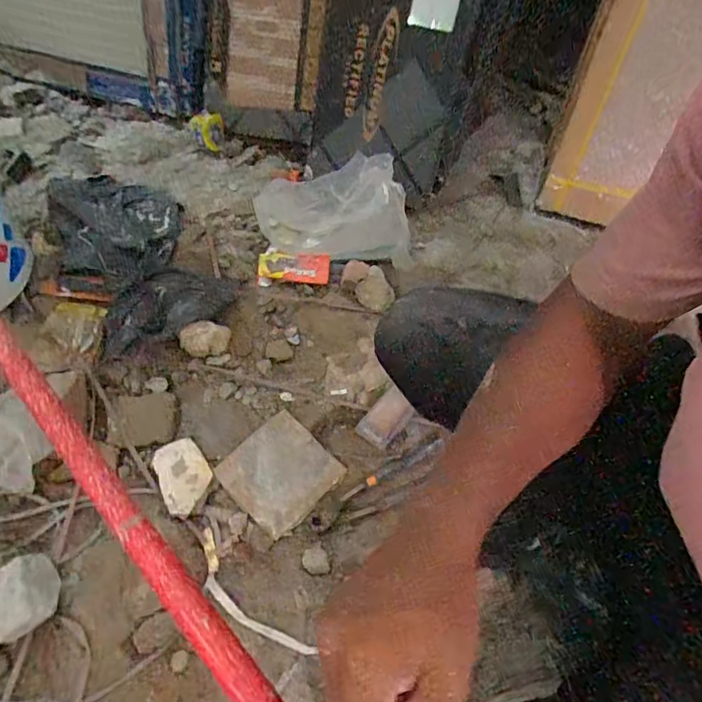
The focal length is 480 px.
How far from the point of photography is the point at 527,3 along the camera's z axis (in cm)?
87.8

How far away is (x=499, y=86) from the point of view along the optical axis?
982 mm

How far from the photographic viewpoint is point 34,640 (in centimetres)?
54.9

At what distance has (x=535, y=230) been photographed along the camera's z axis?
1.002m

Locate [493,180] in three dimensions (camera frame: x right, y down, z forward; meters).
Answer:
(0.303, -0.361, 1.021)

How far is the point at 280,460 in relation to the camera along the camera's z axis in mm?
693

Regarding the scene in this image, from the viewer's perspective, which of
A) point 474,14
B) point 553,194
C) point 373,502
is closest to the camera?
point 373,502

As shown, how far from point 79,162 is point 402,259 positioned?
0.740 metres

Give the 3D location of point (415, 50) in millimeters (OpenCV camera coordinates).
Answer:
(110, -515, 826)

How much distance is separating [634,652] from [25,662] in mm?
613

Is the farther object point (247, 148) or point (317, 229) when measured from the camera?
point (247, 148)

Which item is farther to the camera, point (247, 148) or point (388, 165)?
point (247, 148)

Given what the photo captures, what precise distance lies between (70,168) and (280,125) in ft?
1.562

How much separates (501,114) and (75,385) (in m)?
0.964

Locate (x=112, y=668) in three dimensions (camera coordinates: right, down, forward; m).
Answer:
(-0.270, 0.359, 0.543)

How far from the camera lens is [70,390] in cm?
70.6

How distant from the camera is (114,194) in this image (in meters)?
0.931

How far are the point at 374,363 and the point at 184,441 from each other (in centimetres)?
31.5

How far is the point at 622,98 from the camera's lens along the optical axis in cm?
84.9

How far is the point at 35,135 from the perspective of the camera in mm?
1087

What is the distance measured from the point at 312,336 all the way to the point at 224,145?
1.696 ft

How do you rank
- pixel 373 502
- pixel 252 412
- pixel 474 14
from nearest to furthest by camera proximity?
1. pixel 373 502
2. pixel 252 412
3. pixel 474 14

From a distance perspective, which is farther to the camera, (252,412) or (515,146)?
(515,146)
